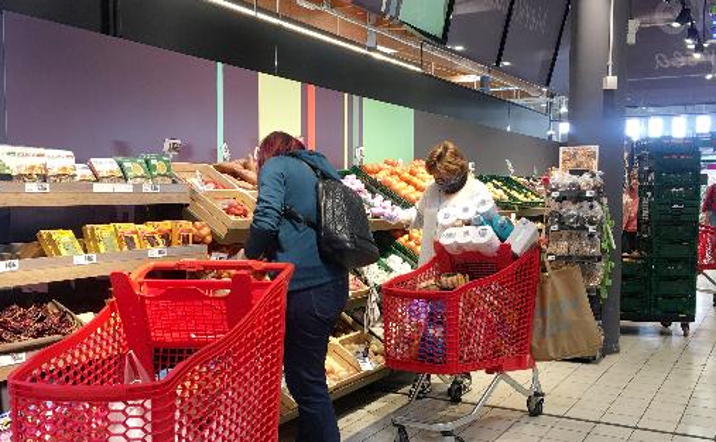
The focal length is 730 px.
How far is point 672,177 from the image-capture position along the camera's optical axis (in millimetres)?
7225

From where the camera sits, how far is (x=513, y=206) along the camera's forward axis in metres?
8.53

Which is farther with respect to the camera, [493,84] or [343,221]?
[493,84]

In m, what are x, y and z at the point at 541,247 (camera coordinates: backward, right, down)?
(-4.39, 1.10, 0.16)

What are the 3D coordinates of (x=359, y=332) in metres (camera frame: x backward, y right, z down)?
(-5.21, 0.01, 0.79)

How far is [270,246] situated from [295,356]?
52 centimetres

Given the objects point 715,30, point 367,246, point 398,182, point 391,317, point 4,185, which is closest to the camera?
point 4,185

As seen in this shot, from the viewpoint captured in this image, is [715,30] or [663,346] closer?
[663,346]

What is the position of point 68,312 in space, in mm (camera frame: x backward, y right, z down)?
(-3272, -1270, 402)

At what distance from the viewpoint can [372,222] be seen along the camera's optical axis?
18.1 feet

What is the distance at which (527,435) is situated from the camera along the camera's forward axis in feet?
14.3

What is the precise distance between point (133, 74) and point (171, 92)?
35 cm

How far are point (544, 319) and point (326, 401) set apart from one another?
5.24 ft

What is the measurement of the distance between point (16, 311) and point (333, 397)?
1954mm

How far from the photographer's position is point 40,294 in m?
3.59

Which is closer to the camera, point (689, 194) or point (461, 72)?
point (689, 194)

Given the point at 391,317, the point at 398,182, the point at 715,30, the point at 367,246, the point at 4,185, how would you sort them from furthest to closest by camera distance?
the point at 715,30 > the point at 398,182 > the point at 391,317 > the point at 367,246 > the point at 4,185

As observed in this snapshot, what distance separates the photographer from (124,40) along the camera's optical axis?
4618mm

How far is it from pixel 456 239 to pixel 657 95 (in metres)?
20.8

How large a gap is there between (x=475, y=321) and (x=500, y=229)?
0.61 metres

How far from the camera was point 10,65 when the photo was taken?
12.7ft

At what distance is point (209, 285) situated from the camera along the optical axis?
2514 millimetres

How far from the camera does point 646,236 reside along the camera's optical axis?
742cm
